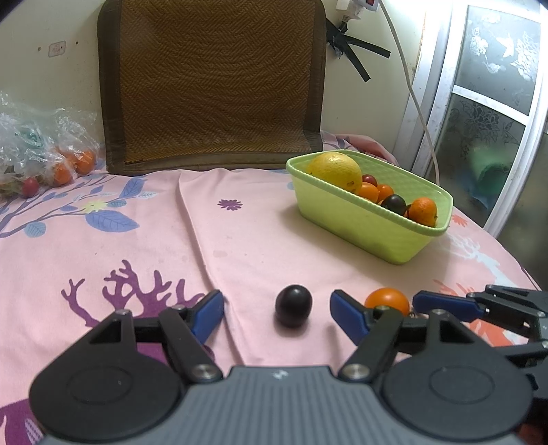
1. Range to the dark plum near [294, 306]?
Its depth is about 14.2 centimeters.
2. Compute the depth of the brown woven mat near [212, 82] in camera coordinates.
Roughly 34.9 centimeters from the viewpoint.
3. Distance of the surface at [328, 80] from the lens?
It's about 43.6 centimeters away.
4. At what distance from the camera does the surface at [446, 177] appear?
52.5 centimeters from the camera.
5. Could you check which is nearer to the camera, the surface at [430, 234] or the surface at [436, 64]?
Pretty sure it's the surface at [430, 234].
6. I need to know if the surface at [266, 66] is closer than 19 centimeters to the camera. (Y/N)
N
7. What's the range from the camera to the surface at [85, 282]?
Looks like 14.7 centimeters.
